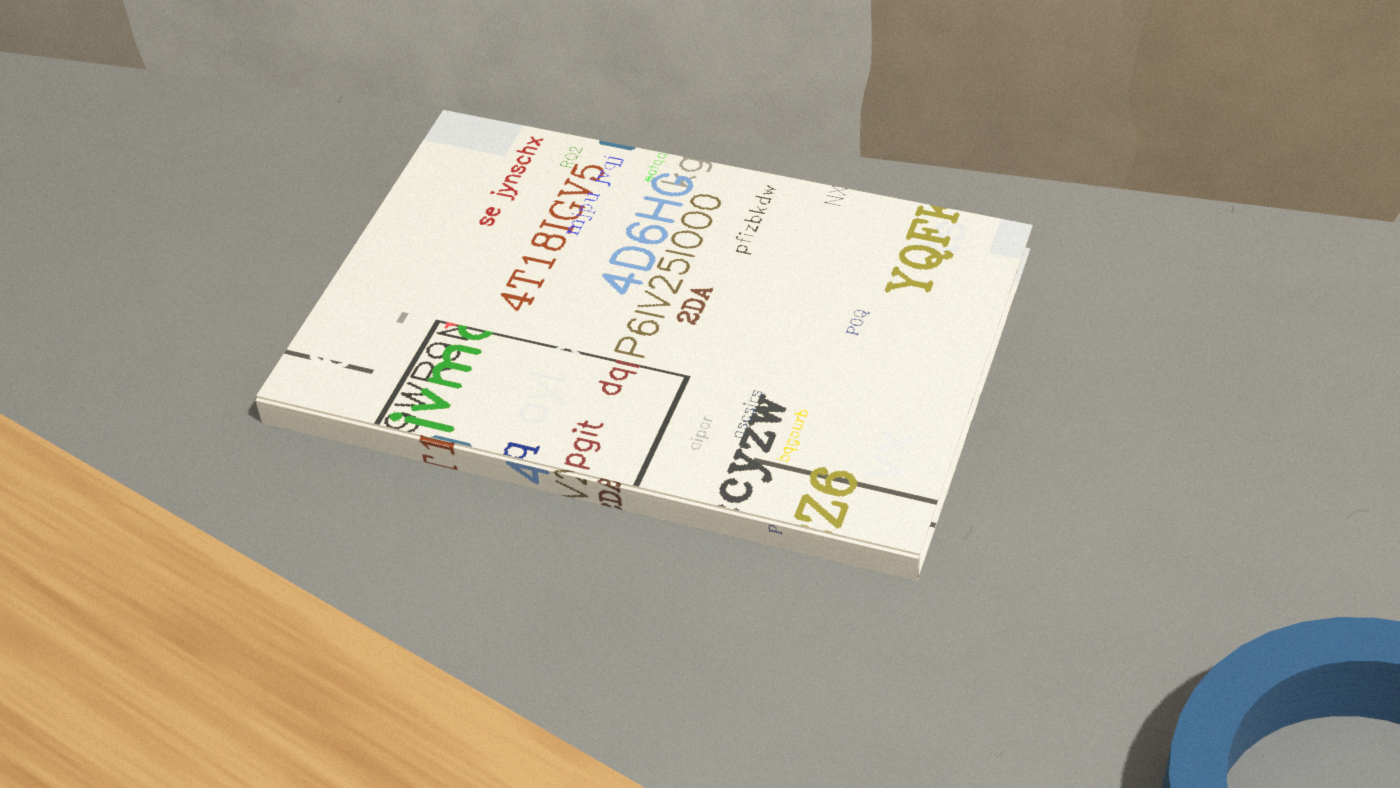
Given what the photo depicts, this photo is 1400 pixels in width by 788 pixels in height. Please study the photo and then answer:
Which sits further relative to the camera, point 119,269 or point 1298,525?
point 119,269

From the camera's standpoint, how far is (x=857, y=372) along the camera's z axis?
23.79 inches

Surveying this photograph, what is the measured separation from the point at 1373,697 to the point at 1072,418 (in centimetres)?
12.2

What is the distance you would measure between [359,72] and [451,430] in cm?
44.6

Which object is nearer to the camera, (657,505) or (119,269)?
(657,505)

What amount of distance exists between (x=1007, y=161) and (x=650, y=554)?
42.9 cm

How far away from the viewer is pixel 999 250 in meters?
0.637

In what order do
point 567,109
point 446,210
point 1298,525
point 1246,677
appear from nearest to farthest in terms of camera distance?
point 1246,677
point 1298,525
point 446,210
point 567,109

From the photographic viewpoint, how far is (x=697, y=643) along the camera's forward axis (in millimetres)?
554

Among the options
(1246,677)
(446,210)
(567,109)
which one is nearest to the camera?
(1246,677)

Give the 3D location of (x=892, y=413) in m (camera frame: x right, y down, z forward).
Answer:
(0.055, 0.006, 0.593)

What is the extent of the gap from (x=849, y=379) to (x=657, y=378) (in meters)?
0.056

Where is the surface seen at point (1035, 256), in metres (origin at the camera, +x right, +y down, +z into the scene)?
(0.104, -0.043, 0.650)

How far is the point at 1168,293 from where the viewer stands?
0.637m

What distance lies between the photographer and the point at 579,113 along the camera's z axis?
0.986 meters

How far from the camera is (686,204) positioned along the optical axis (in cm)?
65.7

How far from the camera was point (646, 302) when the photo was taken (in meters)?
0.627

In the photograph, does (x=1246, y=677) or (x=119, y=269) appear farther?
(x=119, y=269)

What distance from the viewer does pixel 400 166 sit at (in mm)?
691

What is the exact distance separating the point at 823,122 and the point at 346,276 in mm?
366

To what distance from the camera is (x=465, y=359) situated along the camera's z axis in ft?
2.015

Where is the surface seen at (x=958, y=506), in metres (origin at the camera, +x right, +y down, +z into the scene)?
(0.072, 0.031, 0.583)

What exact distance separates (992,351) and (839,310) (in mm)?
47
